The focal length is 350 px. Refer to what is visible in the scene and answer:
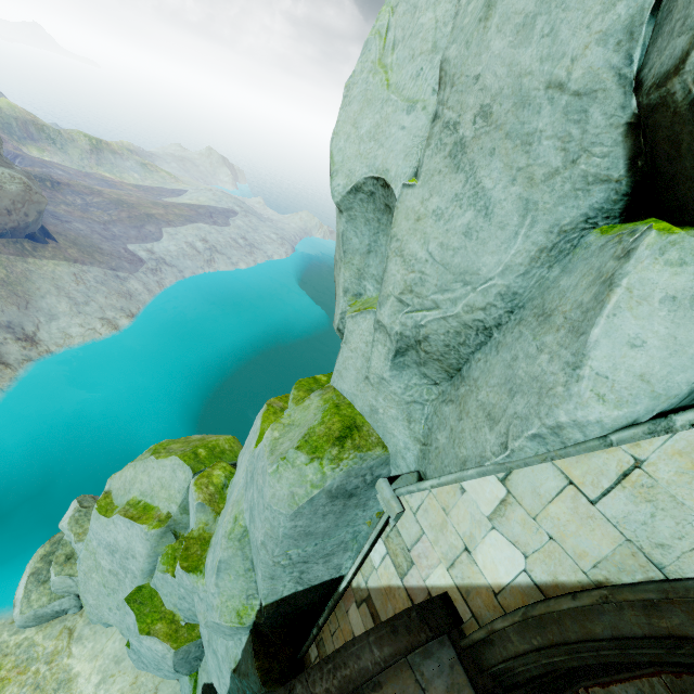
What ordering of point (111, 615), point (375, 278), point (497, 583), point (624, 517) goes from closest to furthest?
1. point (624, 517)
2. point (497, 583)
3. point (375, 278)
4. point (111, 615)

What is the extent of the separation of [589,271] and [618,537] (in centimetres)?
169

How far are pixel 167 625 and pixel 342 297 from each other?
10.7 metres

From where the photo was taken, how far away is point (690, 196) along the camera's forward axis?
1880mm

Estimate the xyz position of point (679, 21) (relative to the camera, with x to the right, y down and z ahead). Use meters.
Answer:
(1.58, -1.55, 1.65)

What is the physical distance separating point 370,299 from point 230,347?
105 ft

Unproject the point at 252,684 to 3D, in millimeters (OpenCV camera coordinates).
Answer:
(-1767, 6289, 6461)

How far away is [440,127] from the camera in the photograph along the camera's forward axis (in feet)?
10.2

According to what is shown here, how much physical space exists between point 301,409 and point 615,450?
4.37 metres

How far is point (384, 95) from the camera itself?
164 inches

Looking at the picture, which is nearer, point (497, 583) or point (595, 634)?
point (595, 634)

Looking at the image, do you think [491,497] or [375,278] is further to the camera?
[375,278]

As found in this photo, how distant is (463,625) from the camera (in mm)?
3154

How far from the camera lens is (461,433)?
3459 millimetres

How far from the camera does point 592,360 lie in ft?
6.97

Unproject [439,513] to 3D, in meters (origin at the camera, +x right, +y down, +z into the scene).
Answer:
(0.92, 1.65, 3.44)

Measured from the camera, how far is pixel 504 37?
2.46 meters

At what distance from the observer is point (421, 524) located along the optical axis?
3670mm

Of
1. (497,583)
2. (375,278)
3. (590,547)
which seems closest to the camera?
(590,547)

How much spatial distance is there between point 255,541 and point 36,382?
2480cm

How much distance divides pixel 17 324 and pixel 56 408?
6877 mm

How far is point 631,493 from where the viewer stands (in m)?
2.07

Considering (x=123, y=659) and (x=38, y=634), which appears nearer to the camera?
(x=123, y=659)
